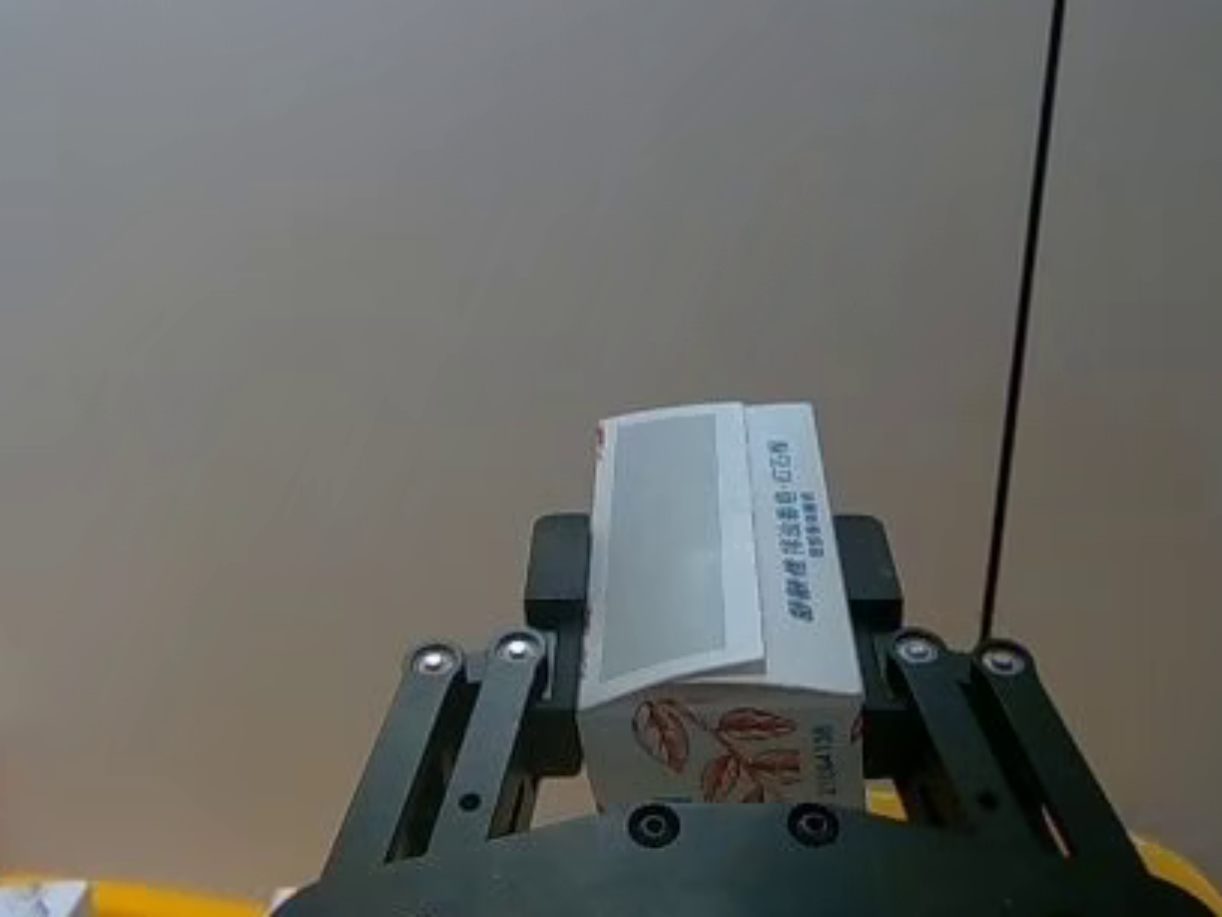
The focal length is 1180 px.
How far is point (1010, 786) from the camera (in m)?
0.141
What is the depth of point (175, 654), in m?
0.481
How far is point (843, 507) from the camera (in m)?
0.439
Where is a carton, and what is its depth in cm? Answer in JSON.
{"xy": [723, 690], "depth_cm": 14.4}
